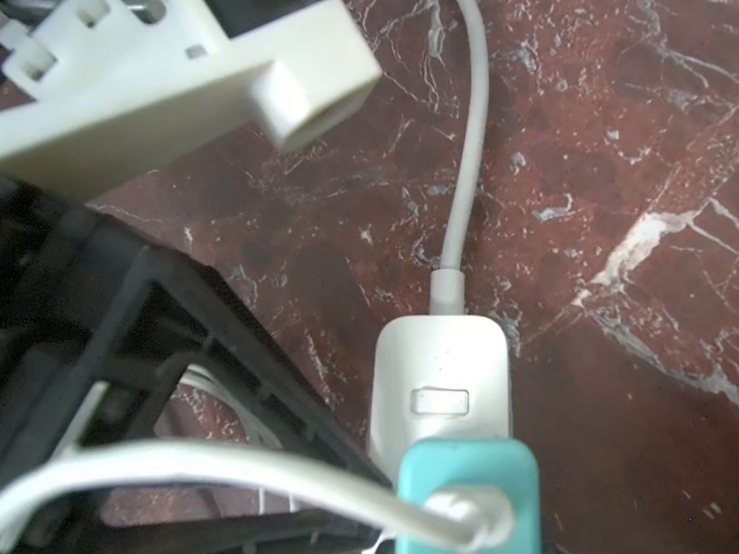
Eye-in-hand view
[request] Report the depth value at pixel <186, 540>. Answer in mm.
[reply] 99mm
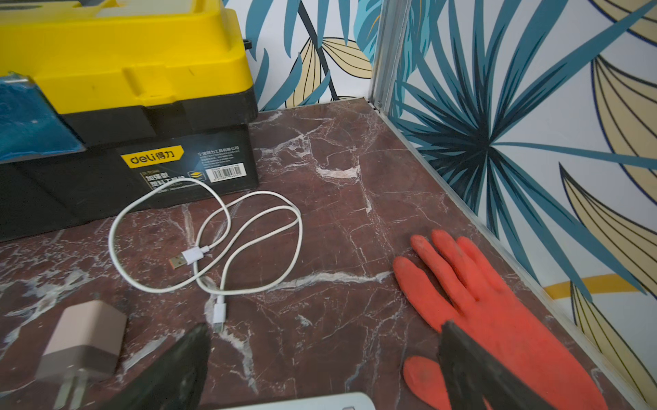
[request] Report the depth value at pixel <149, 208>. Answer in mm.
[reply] 280mm
